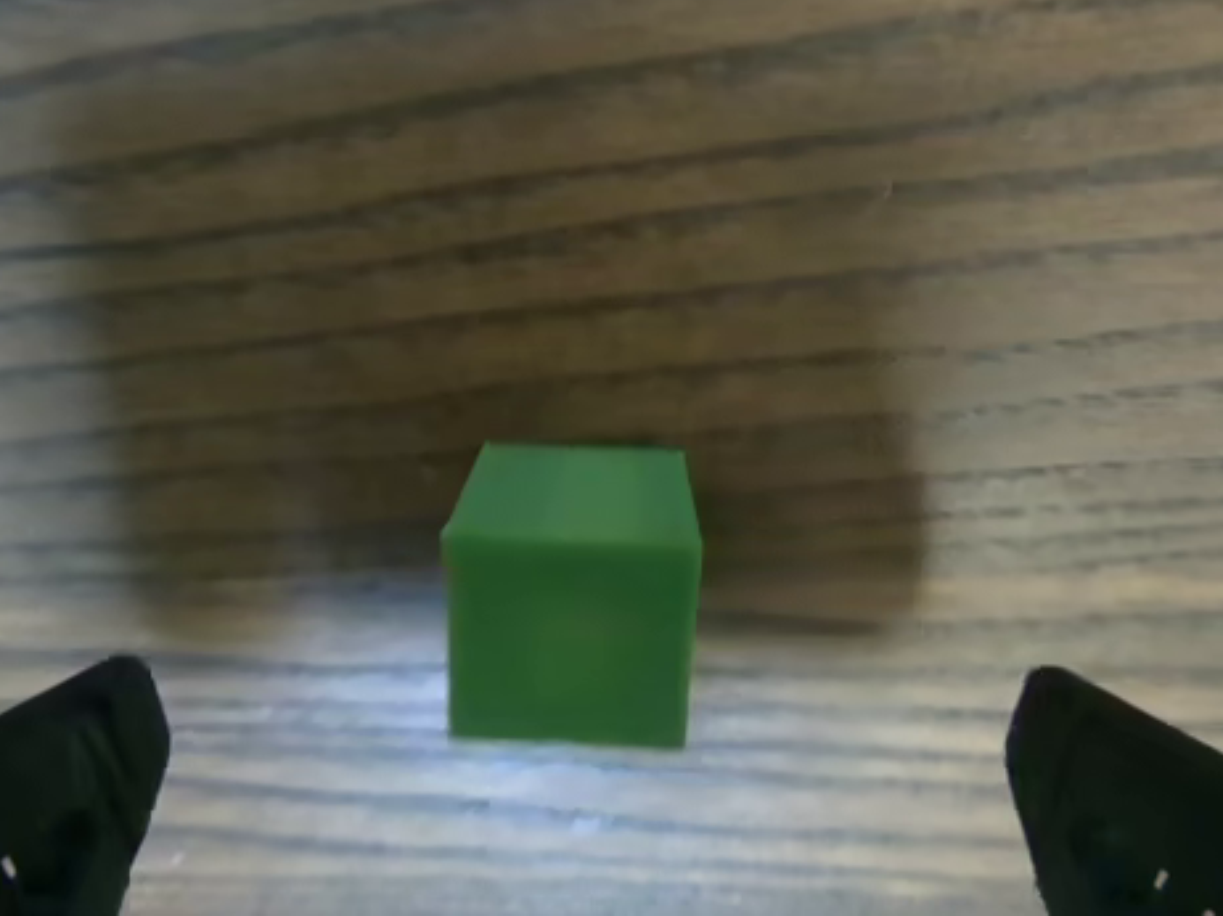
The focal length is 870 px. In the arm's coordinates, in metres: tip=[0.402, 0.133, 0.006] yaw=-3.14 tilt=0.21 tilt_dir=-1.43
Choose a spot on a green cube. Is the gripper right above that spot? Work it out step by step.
Green cube: pixel (573, 594)
Spot straight below the gripper: (573, 714)
Error right in the picture ≈ 0.000 m
Error up in the picture ≈ 0.018 m
Picture right, in the arm's axes = (cos(yaw), sin(yaw)) = (cos(-3.14), sin(-3.14)) = (-1.000, -0.002)
Picture up, in the arm's axes = (-sin(yaw), cos(yaw)) = (0.002, -1.000)
Move = error right · picture right + error up · picture up = 0.000 · (-1.000, -0.002) + 0.018 · (0.002, -1.000) = (0.000, -0.018) m
New position = tip + move = (0.402, 0.133) + (0.000, -0.018) = (0.402, 0.115) m
Length of the move = √(0.000² + (-0.018)²) = 0.018 m
Lined up (within 0.02 m)? 0.018 < 0.02, so yes
